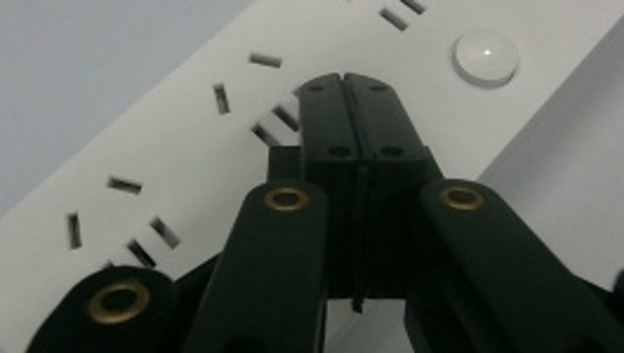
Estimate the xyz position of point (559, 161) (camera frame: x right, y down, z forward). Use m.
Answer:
(0.068, -0.004, 0.141)

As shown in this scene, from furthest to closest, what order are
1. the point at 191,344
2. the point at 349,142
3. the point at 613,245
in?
the point at 613,245 > the point at 349,142 > the point at 191,344

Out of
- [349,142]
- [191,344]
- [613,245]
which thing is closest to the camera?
[191,344]

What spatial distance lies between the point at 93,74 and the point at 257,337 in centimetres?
12.7

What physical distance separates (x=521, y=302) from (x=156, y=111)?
0.086 metres

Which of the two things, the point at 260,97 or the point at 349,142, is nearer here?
the point at 349,142

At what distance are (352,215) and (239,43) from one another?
5.8 cm

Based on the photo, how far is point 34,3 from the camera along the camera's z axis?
0.534 ft

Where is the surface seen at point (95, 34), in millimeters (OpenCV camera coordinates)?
(-69, -45, 158)

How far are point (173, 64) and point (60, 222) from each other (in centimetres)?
6.6

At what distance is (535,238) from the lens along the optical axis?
69 millimetres

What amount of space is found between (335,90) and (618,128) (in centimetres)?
9.3

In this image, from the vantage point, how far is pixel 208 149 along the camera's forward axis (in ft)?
0.364

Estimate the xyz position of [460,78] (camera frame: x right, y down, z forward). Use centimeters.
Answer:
(3.4, -2.2, 11.5)

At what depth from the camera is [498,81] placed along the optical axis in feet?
0.370

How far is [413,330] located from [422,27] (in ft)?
0.233

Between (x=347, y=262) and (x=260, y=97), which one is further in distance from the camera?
(x=260, y=97)

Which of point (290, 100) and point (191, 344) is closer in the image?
point (191, 344)

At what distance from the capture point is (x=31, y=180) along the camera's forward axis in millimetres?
143

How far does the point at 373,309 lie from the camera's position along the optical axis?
129 millimetres

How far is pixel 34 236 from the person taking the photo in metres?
0.105

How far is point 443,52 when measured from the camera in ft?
0.385

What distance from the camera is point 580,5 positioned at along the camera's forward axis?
0.120 m
